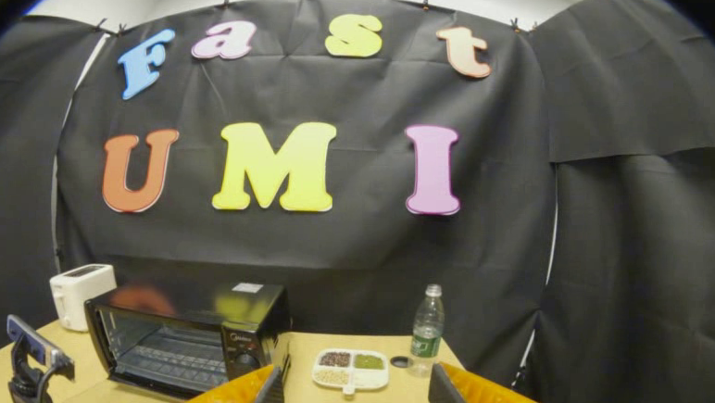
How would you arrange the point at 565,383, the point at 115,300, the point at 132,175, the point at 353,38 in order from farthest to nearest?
the point at 353,38
the point at 132,175
the point at 565,383
the point at 115,300

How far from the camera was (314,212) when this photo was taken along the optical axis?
2.594 ft

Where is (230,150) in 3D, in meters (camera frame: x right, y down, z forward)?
(-0.366, -0.182, 0.805)

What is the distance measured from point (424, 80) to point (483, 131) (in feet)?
0.837

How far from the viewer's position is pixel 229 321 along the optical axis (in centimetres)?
35.3

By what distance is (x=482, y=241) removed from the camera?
797mm

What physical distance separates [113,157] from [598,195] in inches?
58.45

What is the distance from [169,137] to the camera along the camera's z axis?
784 millimetres

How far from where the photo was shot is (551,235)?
2.597ft

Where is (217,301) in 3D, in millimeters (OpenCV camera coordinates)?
(-233, 179, 423)

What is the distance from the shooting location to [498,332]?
76.4cm

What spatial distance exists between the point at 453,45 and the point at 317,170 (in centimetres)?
71.3

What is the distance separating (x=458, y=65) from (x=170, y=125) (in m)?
0.962

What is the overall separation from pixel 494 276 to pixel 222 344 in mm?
744

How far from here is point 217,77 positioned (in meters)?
0.830

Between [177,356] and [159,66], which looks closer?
[177,356]

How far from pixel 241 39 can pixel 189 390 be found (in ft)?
3.816

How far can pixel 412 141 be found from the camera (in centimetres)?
82.4

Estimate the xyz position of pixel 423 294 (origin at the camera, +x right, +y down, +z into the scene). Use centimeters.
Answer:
(18.7, 28.7, 77.4)

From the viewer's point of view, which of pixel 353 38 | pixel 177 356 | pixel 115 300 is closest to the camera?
pixel 115 300

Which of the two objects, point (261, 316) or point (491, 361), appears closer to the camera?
point (261, 316)

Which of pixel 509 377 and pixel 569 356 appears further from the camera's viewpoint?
pixel 509 377

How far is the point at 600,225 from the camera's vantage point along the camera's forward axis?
1.962 ft
